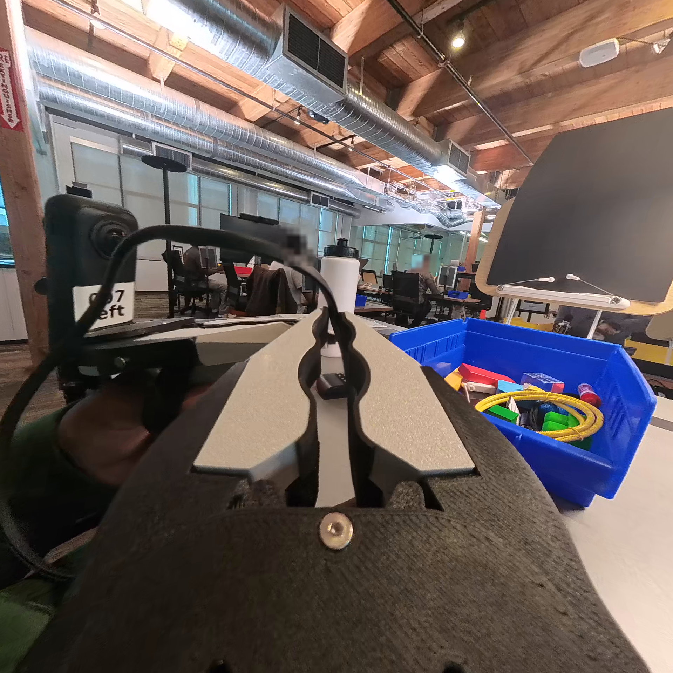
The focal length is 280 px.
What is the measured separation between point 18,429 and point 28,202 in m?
2.867

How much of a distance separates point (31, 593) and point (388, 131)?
13.533 ft

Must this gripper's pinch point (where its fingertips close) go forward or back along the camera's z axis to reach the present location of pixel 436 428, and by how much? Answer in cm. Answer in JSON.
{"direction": "back", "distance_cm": 7.9}

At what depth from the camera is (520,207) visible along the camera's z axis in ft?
2.113

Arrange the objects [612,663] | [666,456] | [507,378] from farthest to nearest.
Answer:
[507,378], [666,456], [612,663]

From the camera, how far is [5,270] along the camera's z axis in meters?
2.707

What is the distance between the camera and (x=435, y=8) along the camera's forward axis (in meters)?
2.204

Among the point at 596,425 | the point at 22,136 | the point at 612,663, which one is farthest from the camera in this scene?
the point at 22,136

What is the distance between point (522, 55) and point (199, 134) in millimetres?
4446

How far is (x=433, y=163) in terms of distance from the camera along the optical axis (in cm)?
408.3

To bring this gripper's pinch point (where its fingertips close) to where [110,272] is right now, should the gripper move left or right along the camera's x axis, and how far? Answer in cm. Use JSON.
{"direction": "left", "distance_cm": 11.8}

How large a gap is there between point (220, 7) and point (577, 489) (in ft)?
10.277

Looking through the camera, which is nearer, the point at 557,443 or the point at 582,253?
the point at 557,443

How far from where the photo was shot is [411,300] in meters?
4.393

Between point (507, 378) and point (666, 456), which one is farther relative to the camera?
point (507, 378)

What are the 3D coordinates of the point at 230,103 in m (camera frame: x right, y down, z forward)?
(-1.681, -3.675, 4.461)

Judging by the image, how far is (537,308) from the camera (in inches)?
101.71

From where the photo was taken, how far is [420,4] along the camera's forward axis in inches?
88.70

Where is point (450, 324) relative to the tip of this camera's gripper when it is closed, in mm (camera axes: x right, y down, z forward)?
(186, -5, 307)

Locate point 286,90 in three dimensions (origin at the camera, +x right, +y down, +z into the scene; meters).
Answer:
(-0.466, -2.312, 2.651)

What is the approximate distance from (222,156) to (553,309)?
5670 millimetres

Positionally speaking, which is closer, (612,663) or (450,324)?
(612,663)

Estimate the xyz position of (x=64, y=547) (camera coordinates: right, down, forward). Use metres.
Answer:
(-0.212, 0.164, 0.220)

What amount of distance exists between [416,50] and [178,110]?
310.8 centimetres

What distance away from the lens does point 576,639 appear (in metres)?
0.040

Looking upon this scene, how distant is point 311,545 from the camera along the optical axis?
49 millimetres

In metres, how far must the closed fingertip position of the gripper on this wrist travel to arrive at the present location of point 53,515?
0.256
